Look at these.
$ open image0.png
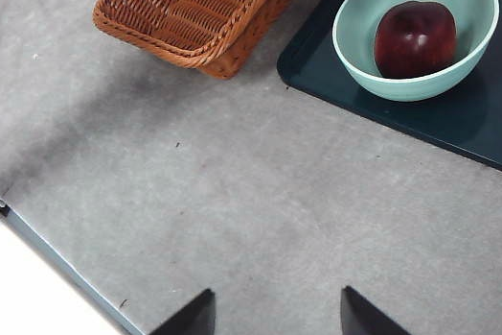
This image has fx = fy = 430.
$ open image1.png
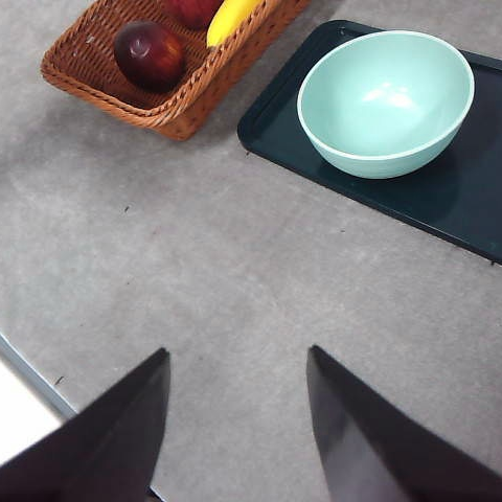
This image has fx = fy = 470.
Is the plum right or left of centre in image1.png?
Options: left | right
left
